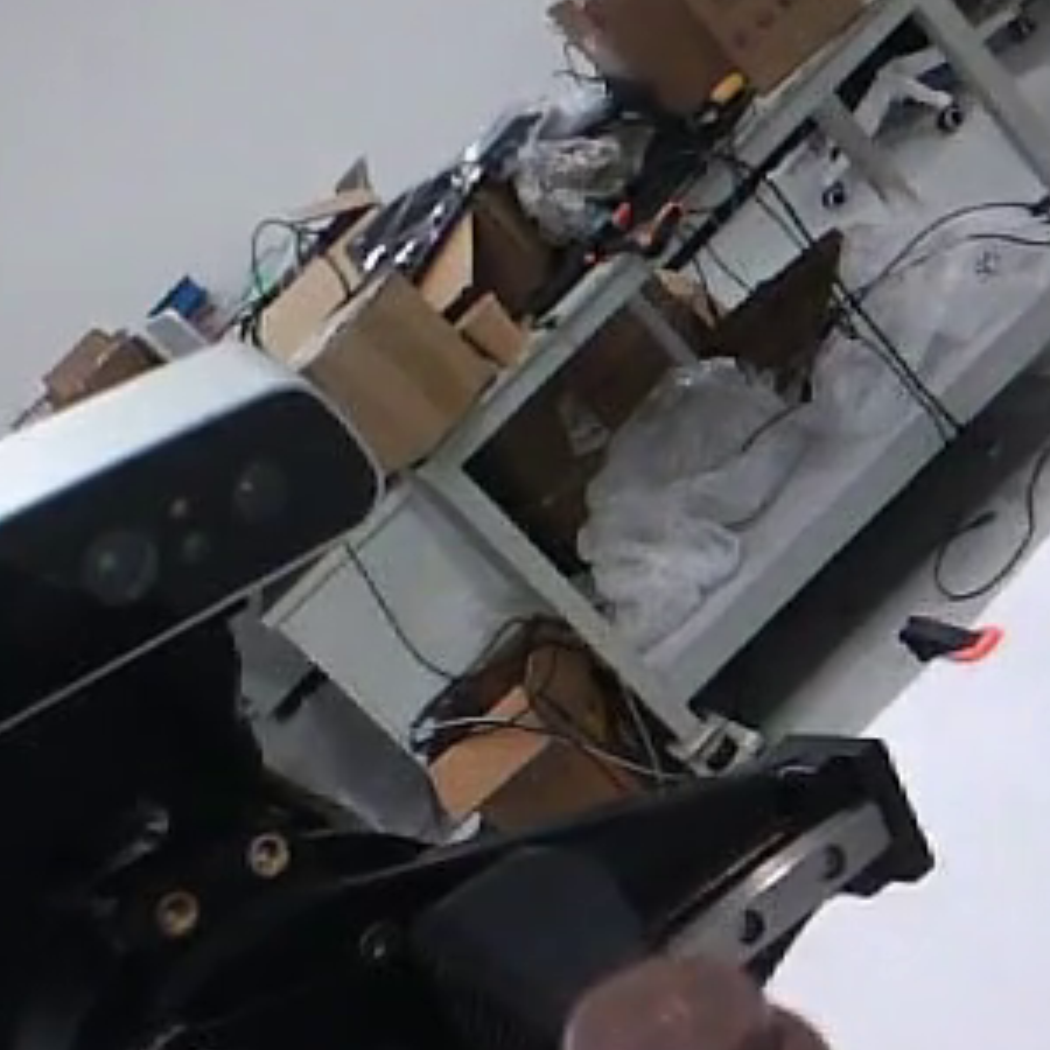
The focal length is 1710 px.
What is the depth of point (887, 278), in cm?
221.4
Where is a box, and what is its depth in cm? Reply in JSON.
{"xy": [390, 362], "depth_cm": 208.2}
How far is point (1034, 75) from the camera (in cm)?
294.8
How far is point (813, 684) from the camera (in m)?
2.17
